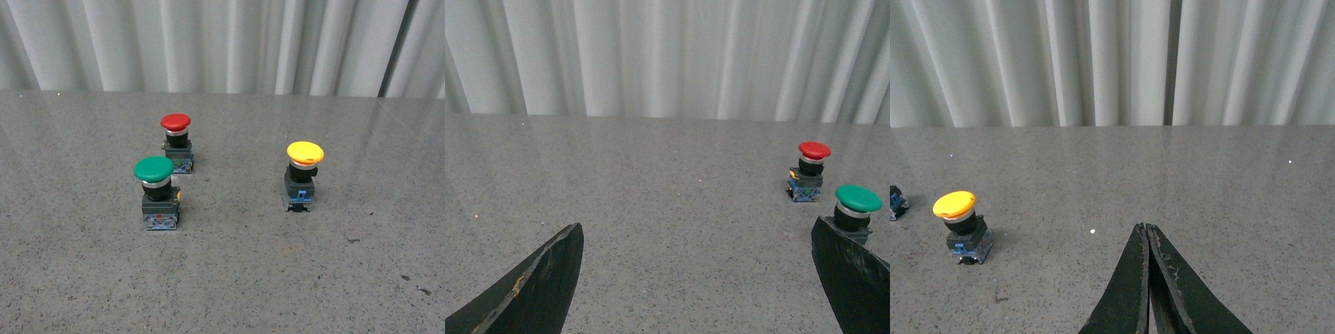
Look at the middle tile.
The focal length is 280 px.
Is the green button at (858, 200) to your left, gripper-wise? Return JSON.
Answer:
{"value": false}
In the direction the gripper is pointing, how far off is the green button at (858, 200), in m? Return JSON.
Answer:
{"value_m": 0.133}
